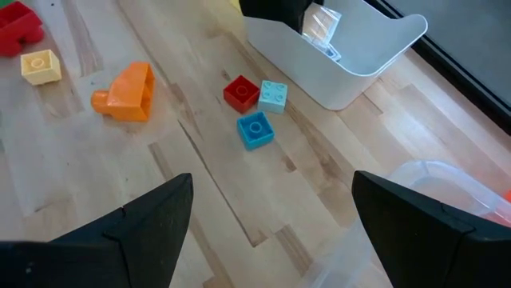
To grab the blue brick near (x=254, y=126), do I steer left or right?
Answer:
left
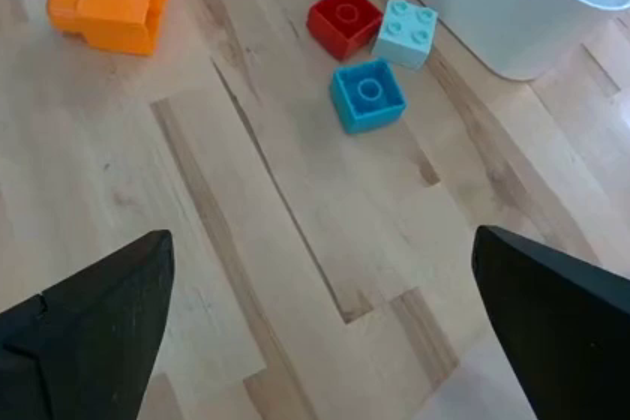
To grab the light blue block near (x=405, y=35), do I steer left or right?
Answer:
right
